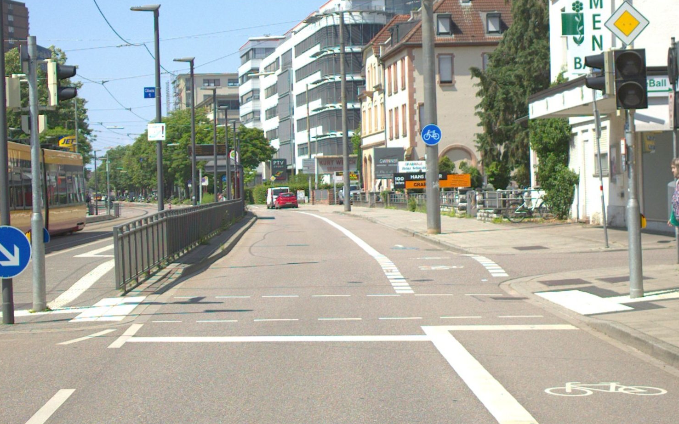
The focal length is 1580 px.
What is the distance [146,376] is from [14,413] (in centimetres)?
218

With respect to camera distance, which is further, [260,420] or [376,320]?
[376,320]

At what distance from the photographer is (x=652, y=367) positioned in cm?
1384

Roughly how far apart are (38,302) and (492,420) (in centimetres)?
1257

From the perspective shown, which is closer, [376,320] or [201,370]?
[201,370]

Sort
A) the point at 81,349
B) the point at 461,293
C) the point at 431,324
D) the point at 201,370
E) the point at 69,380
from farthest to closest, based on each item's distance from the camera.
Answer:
the point at 461,293 → the point at 431,324 → the point at 81,349 → the point at 201,370 → the point at 69,380

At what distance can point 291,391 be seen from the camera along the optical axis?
12203mm

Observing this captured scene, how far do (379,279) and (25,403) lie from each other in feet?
46.6

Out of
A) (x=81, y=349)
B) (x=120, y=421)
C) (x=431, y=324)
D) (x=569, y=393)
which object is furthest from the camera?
(x=431, y=324)

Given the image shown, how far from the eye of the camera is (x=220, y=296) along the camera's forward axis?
22.2 metres

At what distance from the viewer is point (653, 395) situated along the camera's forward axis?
1201 cm

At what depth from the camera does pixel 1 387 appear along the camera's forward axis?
492 inches

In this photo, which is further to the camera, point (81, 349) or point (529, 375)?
point (81, 349)

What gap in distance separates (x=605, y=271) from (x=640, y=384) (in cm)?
1372

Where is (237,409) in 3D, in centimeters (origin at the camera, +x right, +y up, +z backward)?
(-72, -140, -1124)

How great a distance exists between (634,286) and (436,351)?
745 cm

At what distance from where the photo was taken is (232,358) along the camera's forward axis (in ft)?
47.5

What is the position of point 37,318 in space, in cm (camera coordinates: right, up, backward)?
(-372, -130, -1934)

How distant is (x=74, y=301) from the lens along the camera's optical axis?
21.8 metres

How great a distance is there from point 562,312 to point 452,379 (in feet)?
22.4

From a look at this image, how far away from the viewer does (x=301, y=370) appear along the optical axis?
1345 cm

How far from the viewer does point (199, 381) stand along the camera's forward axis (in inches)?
503

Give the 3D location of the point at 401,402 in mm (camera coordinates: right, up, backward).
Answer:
(455, -1393, -11614)
